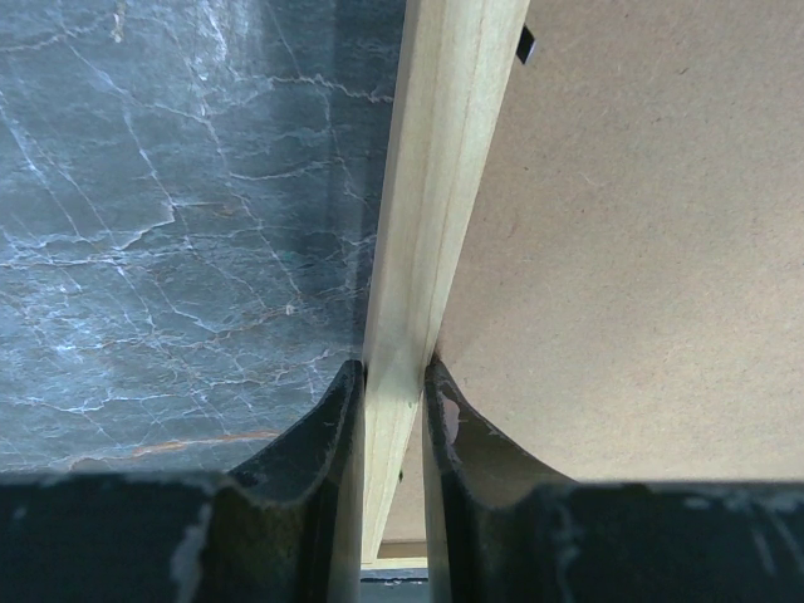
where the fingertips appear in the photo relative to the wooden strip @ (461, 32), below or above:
below
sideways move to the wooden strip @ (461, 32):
right by 11 millimeters
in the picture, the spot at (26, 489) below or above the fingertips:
below
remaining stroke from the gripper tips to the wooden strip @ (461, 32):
5 millimeters
